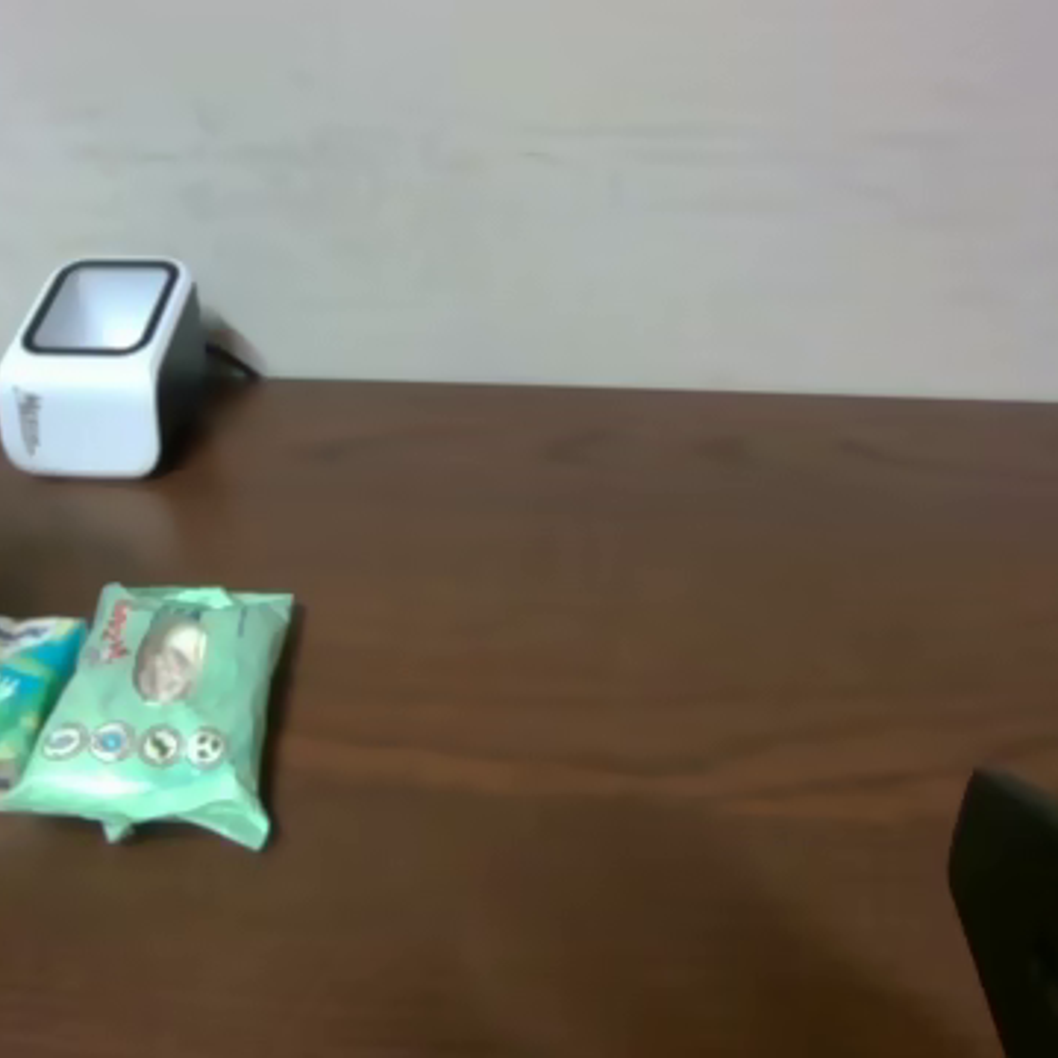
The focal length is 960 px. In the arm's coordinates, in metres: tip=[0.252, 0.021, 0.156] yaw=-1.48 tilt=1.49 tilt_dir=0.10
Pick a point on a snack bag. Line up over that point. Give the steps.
Snack bag: at (151, 736)
Where the gripper would land: below the image
Offset right in the image ≈ -0.098 m
Offset up in the image ≈ 0.163 m
Image right, in the arm's axes = (cos(yaw), sin(yaw)) = (cos(-1.48), sin(-1.48)) = (0.091, -0.996)
Image up, in the arm's axes = (-sin(yaw), cos(yaw)) = (0.996, 0.091)
Move = offset right · image right + offset up · image up = -0.098 · (0.091, -0.996) + 0.163 · (0.996, 0.091) = (0.153, 0.112) m
New position = tip + move = (0.252, 0.021) + (0.153, 0.112) = (0.405, 0.133) m
Length of the move = √(0.153² + 0.112²) = 0.190 m
Lined up before moving (within 0.02 m)? 0.190 ≥ 0.02, so no
